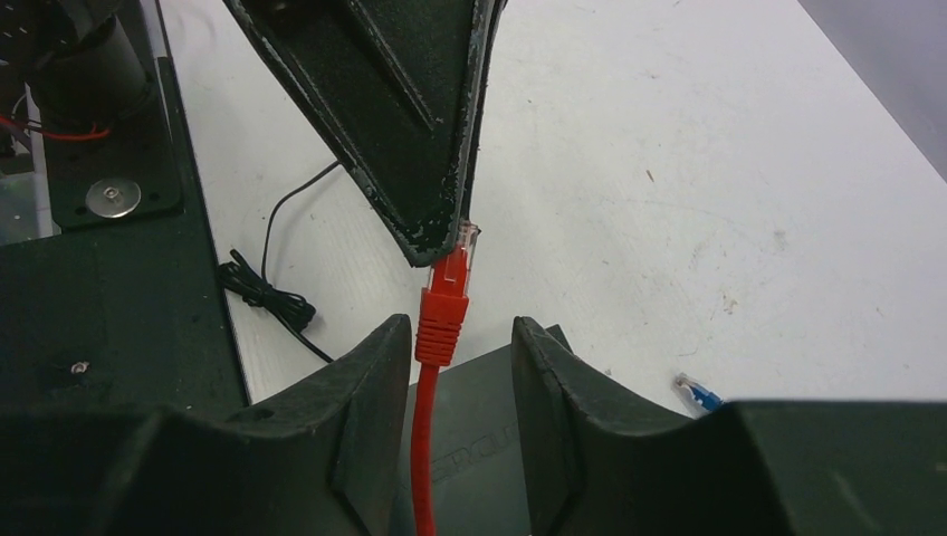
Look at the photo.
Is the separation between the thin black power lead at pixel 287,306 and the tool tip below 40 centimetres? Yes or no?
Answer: yes
